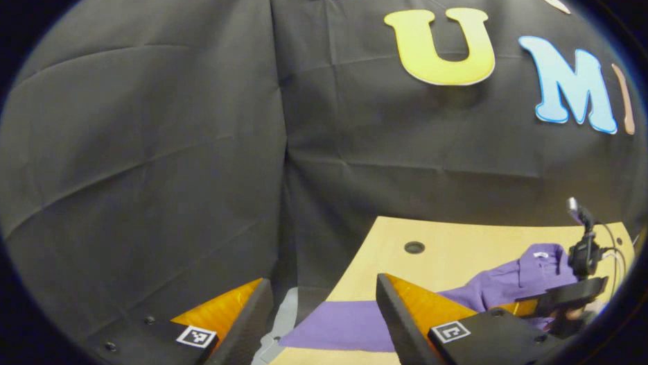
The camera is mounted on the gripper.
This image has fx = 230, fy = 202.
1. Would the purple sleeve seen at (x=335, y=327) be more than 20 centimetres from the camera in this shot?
yes
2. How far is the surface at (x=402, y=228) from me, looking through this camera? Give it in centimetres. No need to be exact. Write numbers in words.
one hundred eight centimetres
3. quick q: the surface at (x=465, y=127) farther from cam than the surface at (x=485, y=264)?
yes
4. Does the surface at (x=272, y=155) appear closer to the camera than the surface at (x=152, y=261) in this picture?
no
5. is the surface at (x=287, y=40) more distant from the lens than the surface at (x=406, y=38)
yes
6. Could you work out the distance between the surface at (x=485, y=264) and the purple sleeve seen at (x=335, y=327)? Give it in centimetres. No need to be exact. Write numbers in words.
sixty-six centimetres
